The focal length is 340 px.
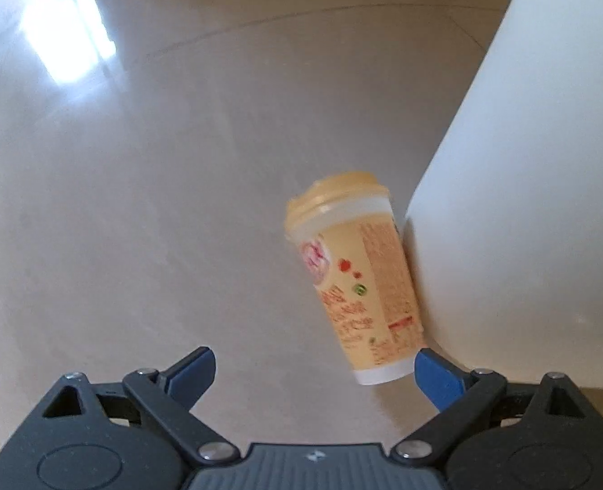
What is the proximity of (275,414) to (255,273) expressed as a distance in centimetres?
11.1

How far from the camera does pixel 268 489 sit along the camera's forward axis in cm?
4.8

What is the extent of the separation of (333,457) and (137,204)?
293mm

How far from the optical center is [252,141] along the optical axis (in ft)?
1.02

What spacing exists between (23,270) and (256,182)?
26.8cm

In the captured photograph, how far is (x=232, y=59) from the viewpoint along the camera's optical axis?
1.160 ft

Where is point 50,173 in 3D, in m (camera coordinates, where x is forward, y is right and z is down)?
(0.305, -0.290, -0.090)

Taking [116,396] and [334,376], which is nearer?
[116,396]

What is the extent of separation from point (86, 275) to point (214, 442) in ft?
0.89

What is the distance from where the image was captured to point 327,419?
8.93 inches

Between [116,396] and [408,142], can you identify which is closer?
[116,396]

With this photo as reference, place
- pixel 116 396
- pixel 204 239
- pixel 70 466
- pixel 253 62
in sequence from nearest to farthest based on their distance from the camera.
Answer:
pixel 70 466 < pixel 116 396 < pixel 204 239 < pixel 253 62

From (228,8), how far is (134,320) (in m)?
0.44

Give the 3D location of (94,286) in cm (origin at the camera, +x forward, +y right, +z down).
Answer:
(26.1, -18.7, 3.3)

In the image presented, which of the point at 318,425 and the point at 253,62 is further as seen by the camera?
the point at 253,62

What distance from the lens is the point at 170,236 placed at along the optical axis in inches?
10.90

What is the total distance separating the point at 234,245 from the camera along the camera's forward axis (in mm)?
274

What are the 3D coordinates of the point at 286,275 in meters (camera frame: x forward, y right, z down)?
(0.266, -0.012, 0.024)

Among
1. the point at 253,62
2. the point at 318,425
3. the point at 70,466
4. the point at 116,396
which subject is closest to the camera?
the point at 70,466

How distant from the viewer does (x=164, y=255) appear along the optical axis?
0.27m

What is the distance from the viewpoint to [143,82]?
346mm

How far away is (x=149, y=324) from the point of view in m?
0.25

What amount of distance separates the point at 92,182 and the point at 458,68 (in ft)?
1.47
